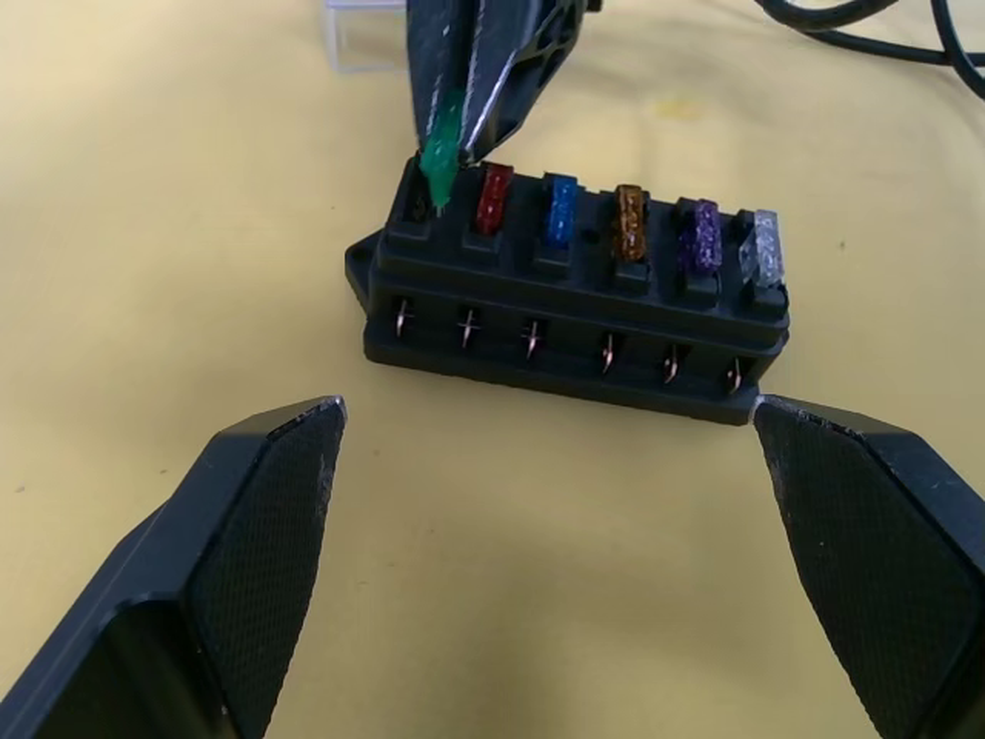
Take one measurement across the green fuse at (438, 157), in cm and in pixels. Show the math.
Physical size ≈ 2.1 cm
Edge pixels: (435, 207), (443, 99)
Size in the image = √((443 − 435)² + (207 − 99)²) = 108 px
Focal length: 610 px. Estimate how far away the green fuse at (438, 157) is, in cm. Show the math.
Depth = focal length × physical size ÷ size in the image = 610 × 2.1 ÷ 108 = 11.9 cm
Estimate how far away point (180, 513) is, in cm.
6.2
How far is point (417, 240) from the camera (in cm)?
13.2
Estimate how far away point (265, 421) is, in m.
0.08
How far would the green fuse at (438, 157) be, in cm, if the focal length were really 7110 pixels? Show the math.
Depth = focal length × physical size ÷ size in the image = 7110 × 2.1 ÷ 108 = 138.2 cm
